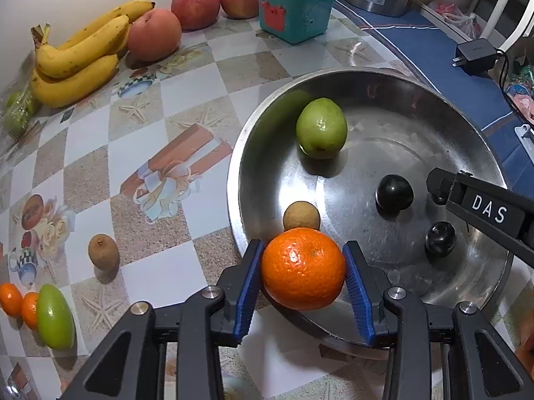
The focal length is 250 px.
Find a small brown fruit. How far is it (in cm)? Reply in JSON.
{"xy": [302, 216], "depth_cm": 15.0}
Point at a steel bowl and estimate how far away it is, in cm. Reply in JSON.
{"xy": [493, 284], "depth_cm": 12.7}
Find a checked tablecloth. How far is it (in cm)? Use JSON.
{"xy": [201, 88], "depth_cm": 21.9}
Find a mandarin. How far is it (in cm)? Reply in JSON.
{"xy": [303, 269], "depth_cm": 9.5}
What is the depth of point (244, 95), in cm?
21.8
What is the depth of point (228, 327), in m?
0.063
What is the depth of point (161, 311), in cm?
6.7
